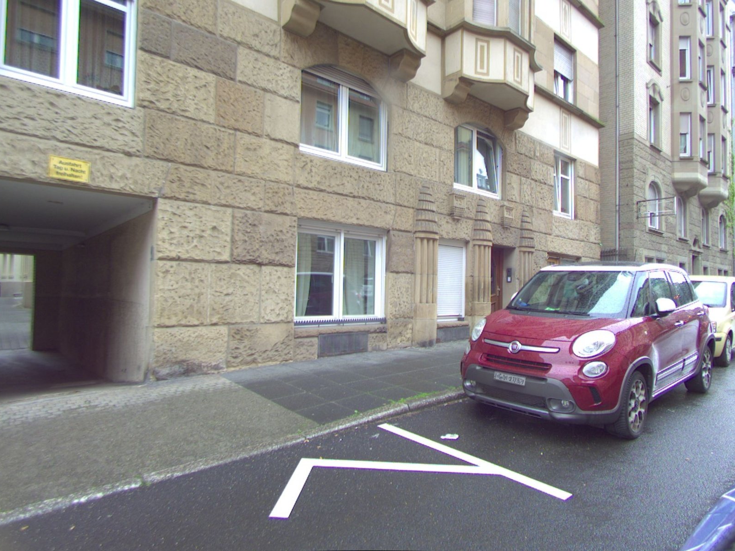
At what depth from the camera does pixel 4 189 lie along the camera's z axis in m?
5.76

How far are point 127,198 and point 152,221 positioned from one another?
1.97 feet

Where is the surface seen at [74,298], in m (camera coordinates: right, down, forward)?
(-6.90, 0.53, 10.79)

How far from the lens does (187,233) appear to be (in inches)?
240

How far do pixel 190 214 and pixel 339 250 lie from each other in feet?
8.77

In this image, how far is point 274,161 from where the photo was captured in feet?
22.8

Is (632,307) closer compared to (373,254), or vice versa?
(632,307)

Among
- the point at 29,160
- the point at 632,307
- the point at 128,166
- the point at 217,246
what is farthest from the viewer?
the point at 217,246

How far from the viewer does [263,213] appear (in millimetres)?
6838

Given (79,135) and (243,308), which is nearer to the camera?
(79,135)

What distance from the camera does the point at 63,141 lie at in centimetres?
520

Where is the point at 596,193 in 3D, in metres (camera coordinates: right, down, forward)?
(7.18, -2.49, 14.23)

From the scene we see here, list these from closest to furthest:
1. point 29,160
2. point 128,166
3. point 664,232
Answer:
point 29,160, point 128,166, point 664,232

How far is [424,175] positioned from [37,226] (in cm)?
792

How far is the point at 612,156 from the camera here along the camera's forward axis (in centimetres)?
1709

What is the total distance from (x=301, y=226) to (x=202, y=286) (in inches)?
76.8

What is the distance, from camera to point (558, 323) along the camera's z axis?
443 cm

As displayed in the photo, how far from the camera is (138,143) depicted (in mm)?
5723

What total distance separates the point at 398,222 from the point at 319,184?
6.10ft

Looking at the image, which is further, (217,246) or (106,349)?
(106,349)

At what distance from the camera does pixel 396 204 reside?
8.60m

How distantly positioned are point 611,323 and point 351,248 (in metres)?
5.36

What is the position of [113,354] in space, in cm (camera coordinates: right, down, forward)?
(-415, 124, 750)
